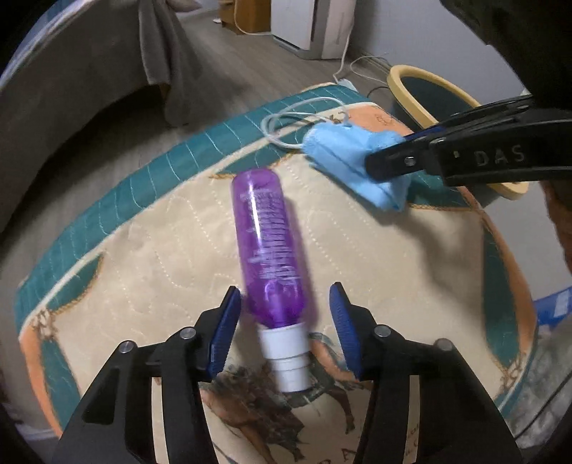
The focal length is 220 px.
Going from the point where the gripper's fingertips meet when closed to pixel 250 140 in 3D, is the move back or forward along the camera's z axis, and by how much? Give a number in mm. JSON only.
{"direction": "forward", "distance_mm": 30}

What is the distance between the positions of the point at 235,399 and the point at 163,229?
120 millimetres

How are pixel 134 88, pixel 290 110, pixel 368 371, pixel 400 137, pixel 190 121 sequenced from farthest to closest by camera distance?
pixel 190 121
pixel 134 88
pixel 290 110
pixel 400 137
pixel 368 371

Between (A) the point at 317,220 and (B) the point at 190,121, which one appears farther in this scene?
(B) the point at 190,121

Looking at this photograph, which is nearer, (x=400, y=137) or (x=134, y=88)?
(x=400, y=137)

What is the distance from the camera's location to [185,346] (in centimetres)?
6.6

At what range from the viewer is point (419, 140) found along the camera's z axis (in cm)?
8.7

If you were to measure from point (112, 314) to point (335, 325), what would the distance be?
0.15 metres

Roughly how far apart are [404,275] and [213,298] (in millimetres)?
125

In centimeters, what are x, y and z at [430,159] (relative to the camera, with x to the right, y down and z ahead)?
(6.3, -3.4, 7.8)

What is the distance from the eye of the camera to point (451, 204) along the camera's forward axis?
0.499 ft

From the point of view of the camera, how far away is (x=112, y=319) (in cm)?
11.0

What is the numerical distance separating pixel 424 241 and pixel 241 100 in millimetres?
634

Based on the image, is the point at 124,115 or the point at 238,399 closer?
the point at 238,399

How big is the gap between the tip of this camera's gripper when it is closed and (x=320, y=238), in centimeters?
4.1

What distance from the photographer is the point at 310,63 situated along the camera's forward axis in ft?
2.33

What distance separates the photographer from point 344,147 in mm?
135

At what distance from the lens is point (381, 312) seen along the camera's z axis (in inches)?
4.91

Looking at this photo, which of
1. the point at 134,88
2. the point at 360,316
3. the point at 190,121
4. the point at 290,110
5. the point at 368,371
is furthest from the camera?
the point at 190,121

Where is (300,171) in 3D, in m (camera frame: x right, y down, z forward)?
(0.010, -0.047, 0.158)

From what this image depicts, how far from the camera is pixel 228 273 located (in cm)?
13.1

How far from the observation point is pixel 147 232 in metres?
0.13

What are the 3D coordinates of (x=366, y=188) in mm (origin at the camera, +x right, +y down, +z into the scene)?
(52, -31, 136)

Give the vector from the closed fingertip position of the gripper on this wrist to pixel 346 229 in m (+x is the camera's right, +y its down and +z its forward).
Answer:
(0.040, -0.039, 0.014)

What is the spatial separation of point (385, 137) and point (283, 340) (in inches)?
5.38

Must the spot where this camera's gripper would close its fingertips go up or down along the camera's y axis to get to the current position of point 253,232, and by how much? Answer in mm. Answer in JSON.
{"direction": "up", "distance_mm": 36}

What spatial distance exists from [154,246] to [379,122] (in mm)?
226
